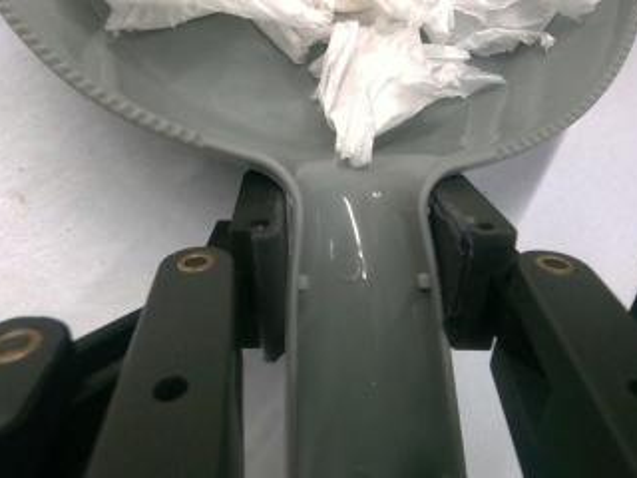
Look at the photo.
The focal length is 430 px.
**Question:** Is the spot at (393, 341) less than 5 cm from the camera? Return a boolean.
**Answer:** False

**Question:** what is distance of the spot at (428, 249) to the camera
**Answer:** 8.7 cm.

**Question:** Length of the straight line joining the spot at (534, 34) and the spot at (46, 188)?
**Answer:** 14.0 cm.

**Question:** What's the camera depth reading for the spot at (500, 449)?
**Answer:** 11.4 cm.

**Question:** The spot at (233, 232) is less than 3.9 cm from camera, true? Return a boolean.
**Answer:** False

